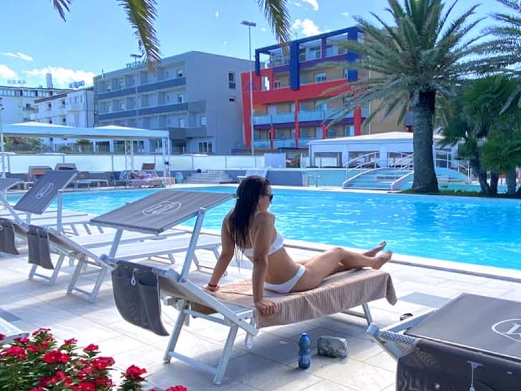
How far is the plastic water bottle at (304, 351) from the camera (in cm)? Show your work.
Edge pixels: (305, 332), (304, 369)
Physical size ≈ 24.7 cm
Size in the image = sqrt((305 - 304)^2 + (369 - 332)^2) = 37 px
Focal length ≈ 520 px
Distance from the camera = focal length * physical size / size in the image = 520 * 24.7 / 37 = 347.1 cm
